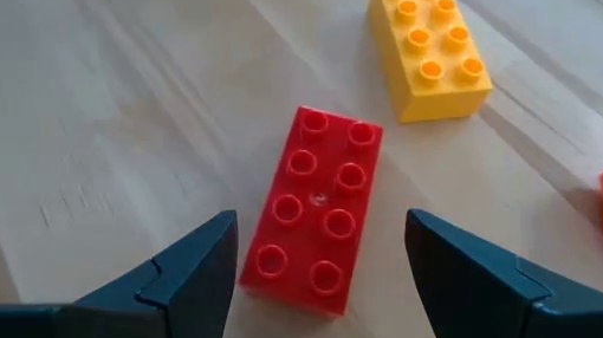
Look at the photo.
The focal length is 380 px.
<question>Would the yellow block at [429, 28] have to move rightward in the picture to reach its centre?</question>
<answer>no</answer>
<question>Suppose something hits the yellow block at [429, 28] on the side next to the red block at [316, 209]. Does the yellow block at [429, 28] move left or right in the image?</question>
<answer>right</answer>
